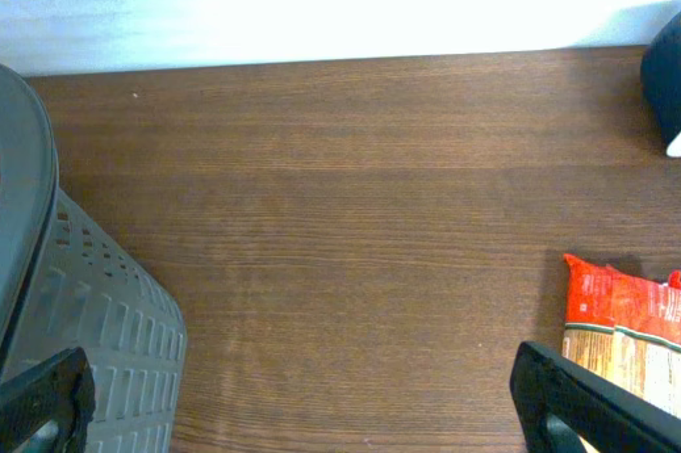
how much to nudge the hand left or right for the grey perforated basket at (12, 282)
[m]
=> 0.096 meters left
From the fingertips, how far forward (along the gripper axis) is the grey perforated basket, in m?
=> 0.045 meters
